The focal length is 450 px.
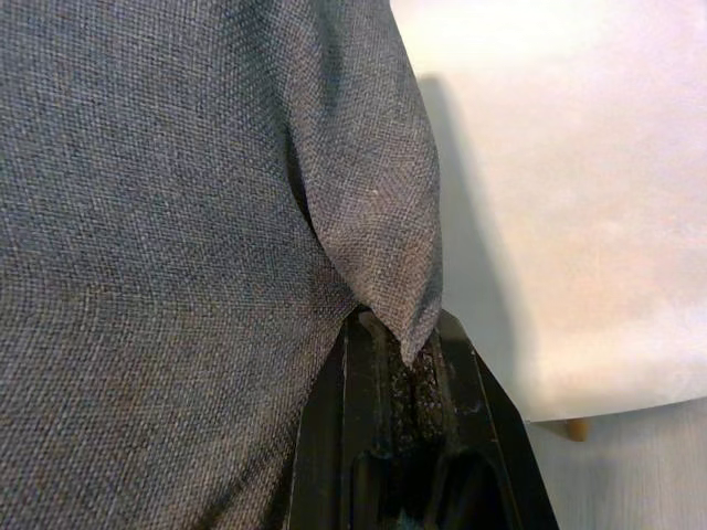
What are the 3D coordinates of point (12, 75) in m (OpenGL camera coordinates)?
(-0.055, 0.030, -0.072)

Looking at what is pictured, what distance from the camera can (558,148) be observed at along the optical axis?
331 millimetres

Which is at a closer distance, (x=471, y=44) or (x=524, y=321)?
(x=524, y=321)

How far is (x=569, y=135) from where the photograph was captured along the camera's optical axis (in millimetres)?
335

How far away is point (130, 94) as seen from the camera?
7.8 cm

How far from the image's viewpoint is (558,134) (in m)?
0.338

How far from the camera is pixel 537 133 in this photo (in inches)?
13.47

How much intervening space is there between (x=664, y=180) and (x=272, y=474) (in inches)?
12.74

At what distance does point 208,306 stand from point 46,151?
36 millimetres

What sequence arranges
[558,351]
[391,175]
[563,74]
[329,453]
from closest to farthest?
[329,453]
[391,175]
[558,351]
[563,74]

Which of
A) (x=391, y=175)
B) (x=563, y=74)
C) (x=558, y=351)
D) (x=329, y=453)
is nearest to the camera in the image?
(x=329, y=453)

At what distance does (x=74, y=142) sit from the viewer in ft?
0.244

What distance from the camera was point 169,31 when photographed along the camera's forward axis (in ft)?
0.262

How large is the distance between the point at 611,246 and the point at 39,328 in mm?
298

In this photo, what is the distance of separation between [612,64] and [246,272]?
39.4 centimetres

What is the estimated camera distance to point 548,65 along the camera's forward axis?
1.237 feet

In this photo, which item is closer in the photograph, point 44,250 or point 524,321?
point 44,250

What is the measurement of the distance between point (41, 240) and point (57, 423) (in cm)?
2.8

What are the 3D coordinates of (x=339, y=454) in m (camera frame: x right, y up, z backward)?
(-0.002, -0.028, -0.064)

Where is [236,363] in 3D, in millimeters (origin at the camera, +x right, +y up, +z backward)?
(-22, -19, -83)

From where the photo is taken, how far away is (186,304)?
0.079 meters

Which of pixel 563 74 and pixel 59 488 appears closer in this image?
pixel 59 488

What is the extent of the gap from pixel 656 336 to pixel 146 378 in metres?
0.265
